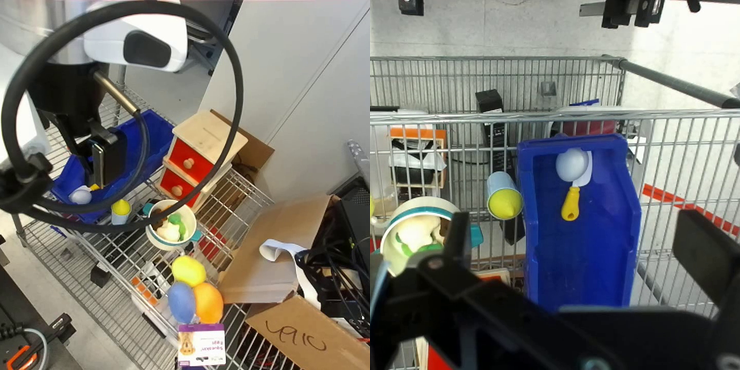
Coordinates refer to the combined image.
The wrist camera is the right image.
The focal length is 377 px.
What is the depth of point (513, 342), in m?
0.078
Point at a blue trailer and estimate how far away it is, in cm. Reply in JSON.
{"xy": [578, 261], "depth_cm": 61.8}
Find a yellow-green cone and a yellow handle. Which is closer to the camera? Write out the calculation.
Yellow-green cone: pixel (505, 200), depth ≈ 48.8 cm
Yellow handle: pixel (570, 206), depth ≈ 56.2 cm
Comparison: 48.8 < 56.2
Closer: yellow-green cone
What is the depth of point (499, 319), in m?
0.084
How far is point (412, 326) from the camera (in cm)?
11.4
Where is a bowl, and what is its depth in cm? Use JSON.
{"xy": [420, 206], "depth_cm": 52.1}
